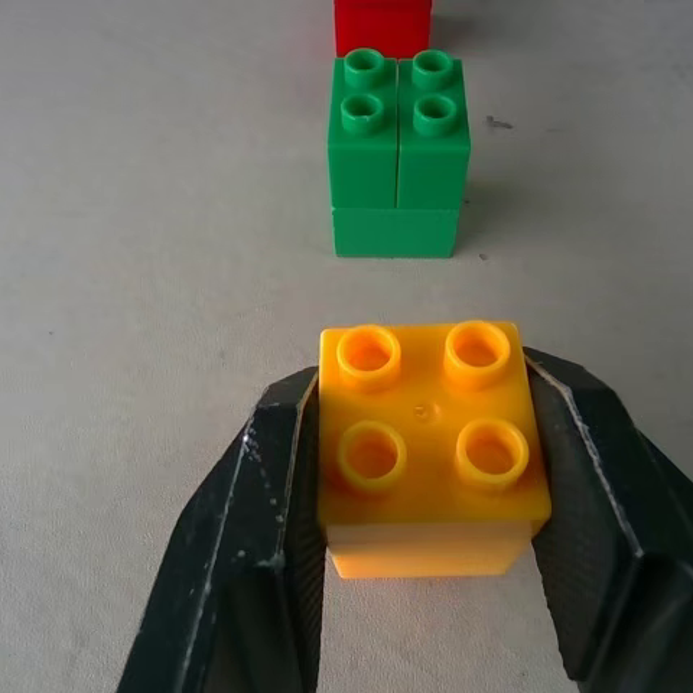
Find the green cube. Give the pixel, then the depth in meters.
389,152, 0.124 metres
At which pixel can you see a yellow cube, and how far away, in meters?
432,446, 0.082 metres
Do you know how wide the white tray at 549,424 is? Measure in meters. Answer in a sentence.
No white tray in view, so I can't say.
